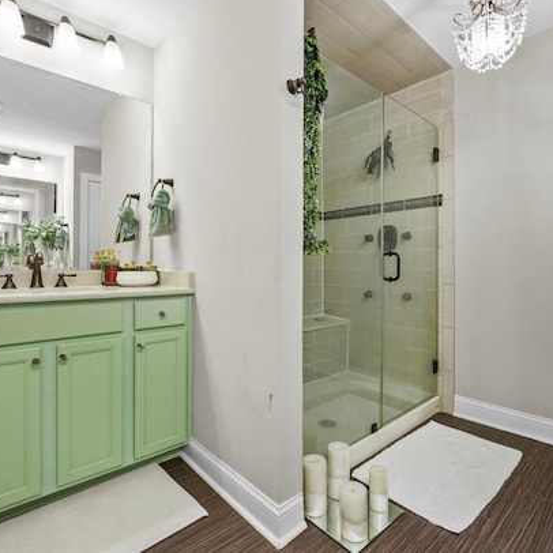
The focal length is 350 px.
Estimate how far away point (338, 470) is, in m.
1.60
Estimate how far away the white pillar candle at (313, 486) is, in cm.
150.0
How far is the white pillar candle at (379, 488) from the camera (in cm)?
148.4
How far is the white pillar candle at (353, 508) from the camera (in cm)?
137.7
